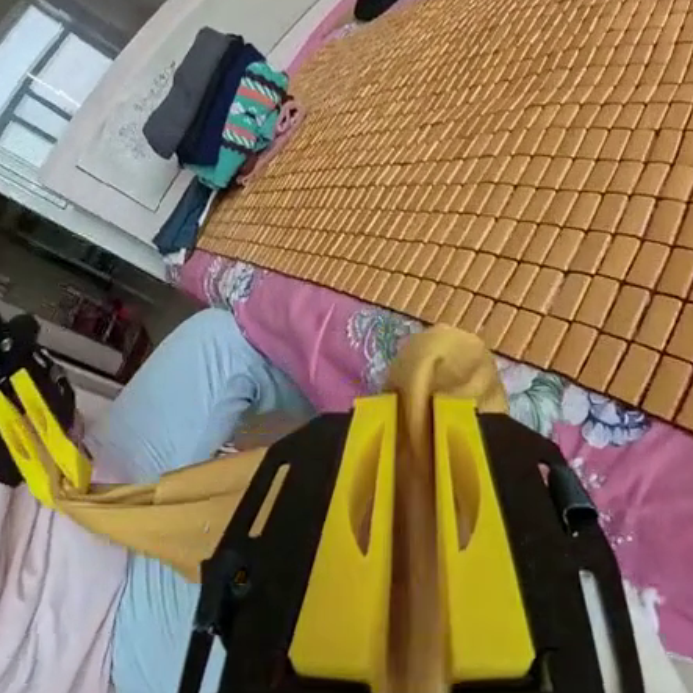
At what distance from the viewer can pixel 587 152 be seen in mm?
331

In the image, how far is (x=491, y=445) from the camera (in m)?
0.094

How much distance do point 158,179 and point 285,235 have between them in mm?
954

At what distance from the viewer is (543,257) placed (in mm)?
319

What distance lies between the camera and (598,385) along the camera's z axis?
24.4 cm

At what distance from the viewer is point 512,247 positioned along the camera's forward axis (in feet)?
1.132

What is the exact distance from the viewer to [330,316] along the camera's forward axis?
0.492 metres

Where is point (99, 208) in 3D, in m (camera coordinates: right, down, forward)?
(-0.823, -0.465, 1.327)

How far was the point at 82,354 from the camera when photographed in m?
3.259

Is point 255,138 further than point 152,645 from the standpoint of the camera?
Yes

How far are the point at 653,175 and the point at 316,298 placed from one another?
377 mm

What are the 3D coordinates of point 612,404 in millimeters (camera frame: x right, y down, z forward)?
(162, 33, 236)

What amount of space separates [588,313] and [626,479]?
0.116 metres

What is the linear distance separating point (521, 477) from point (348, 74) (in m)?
1.072

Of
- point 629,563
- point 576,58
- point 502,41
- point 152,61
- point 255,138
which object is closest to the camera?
point 629,563

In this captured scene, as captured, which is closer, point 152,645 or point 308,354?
point 152,645

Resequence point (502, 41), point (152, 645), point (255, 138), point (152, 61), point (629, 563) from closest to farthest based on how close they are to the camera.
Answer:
point (629, 563) < point (152, 645) < point (502, 41) < point (255, 138) < point (152, 61)

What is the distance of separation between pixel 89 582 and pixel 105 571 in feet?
0.053

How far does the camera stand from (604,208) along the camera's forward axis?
0.966 feet

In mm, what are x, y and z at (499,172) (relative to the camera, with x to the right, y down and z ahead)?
(144, -172, 397)

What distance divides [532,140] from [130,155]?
1366mm

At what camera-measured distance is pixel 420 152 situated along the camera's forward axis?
523mm

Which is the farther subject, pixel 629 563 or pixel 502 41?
pixel 502 41
